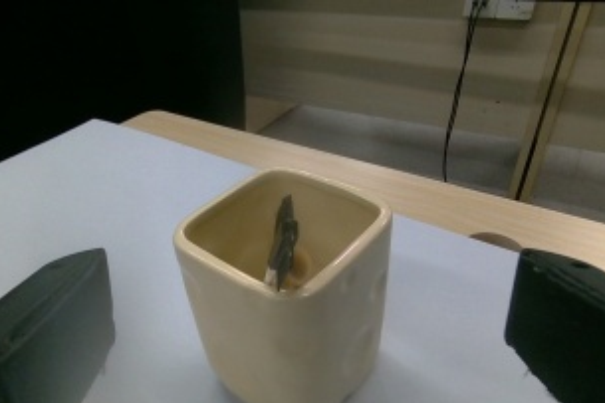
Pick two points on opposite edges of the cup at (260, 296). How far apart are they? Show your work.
Real size ≈ 9.7 cm
Endpoints: (186, 288), (381, 310)
Apparent size = √((381 - 186)² + (310 - 288)²) = 196 px
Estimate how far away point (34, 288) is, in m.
0.074
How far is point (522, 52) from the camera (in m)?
1.179
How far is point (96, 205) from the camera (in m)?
0.435
